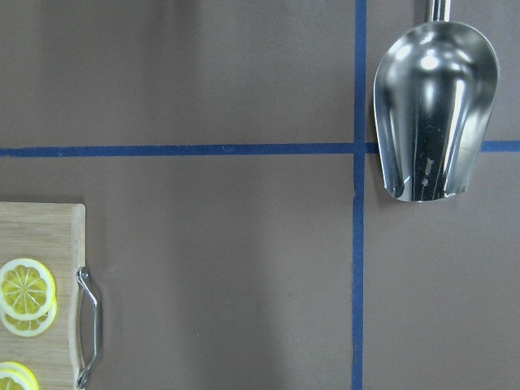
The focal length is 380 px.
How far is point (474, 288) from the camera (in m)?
0.345
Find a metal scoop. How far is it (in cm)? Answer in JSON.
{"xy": [435, 106], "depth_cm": 31.5}
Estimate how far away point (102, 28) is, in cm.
36.5
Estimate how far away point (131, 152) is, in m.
0.366
